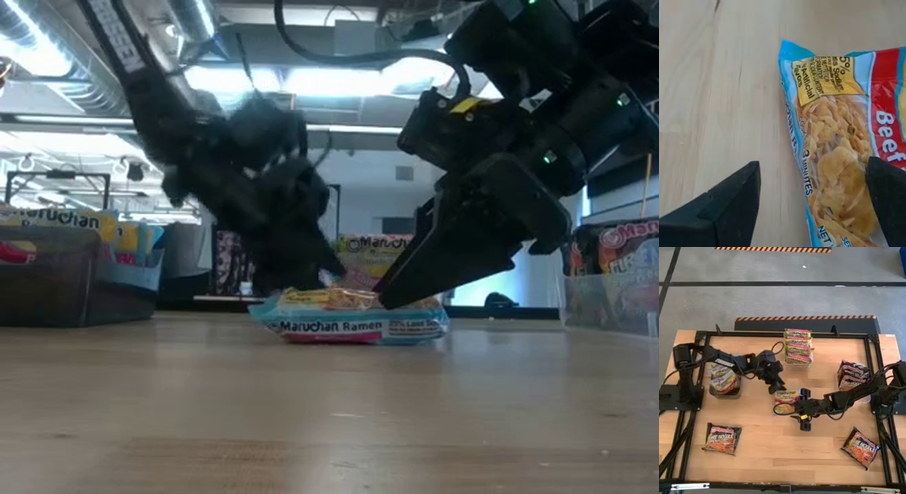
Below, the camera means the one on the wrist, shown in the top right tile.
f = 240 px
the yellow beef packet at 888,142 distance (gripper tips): 4.0 centimetres
